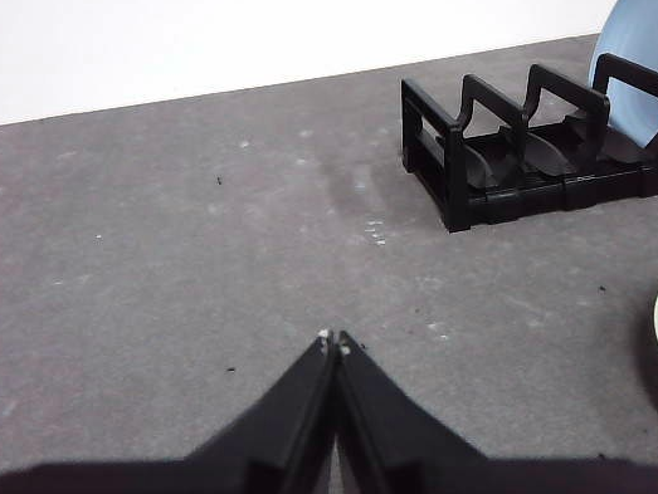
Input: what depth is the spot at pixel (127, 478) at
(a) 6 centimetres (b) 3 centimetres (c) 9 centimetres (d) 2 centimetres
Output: (a)
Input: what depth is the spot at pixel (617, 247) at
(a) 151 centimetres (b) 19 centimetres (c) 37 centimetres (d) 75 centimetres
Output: (c)
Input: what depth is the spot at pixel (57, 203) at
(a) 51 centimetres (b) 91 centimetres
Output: (a)
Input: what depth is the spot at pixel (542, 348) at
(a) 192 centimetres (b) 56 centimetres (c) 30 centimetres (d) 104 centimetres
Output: (c)
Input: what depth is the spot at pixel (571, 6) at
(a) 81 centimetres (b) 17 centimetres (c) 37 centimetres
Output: (a)
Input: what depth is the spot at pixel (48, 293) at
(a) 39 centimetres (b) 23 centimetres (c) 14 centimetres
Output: (a)
